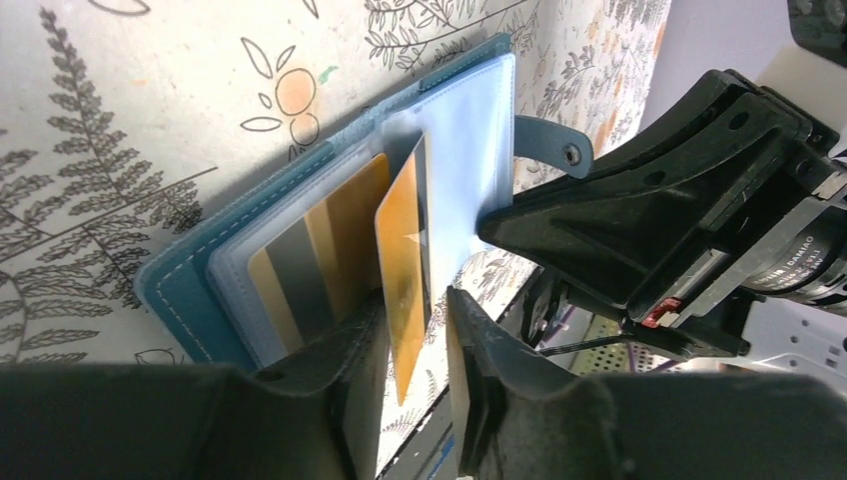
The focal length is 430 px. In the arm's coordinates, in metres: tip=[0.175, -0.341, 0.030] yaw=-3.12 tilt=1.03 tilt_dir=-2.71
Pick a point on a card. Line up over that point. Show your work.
Card: at (313, 269)
Going straight down, the gripper lands at: (413, 296)
Gap right in the image ≈ -0.035 m
Gap up in the image ≈ 0.028 m
Image right, in the arm's axes = (cos(yaw), sin(yaw)) = (cos(-3.12), sin(-3.12)) = (-1.000, -0.022)
Image up, in the arm's axes = (-sin(yaw), cos(yaw)) = (0.022, -1.000)
Move = gap right * image right + gap up * image up = -0.035 * (-1.000, -0.022) + 0.028 * (0.022, -1.000) = (0.036, -0.027) m
Target = tip + move = (0.175, -0.341) + (0.036, -0.027) = (0.211, -0.368) m
Distance to move = sqrt(0.036^2 + (-0.027)^2) = 0.045 m
Lined up already (within 0.02 m)? 0.045 >= 0.02, so no
